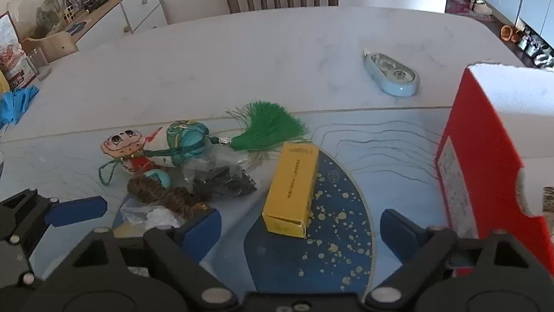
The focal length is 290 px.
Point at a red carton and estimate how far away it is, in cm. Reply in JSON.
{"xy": [482, 160], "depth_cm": 16.3}
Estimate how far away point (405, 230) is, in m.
0.106
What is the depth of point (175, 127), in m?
0.242
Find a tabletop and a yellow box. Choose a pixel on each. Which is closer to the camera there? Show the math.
Tabletop: at (270, 44), depth ≈ 42.3 cm
Yellow box: at (291, 189), depth ≈ 21.5 cm
Compare the depths: 21.5 < 42.3
Closer: yellow box
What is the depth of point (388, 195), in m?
0.241
